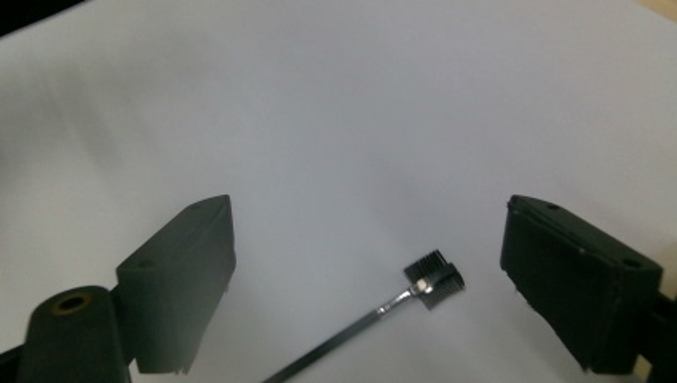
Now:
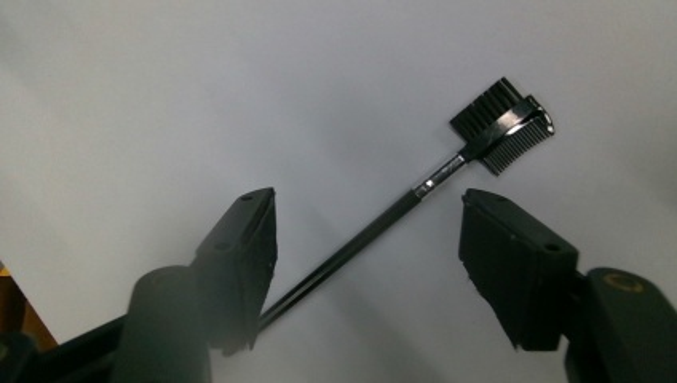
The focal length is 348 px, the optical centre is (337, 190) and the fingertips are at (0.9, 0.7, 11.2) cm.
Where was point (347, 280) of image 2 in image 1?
[323, 369]
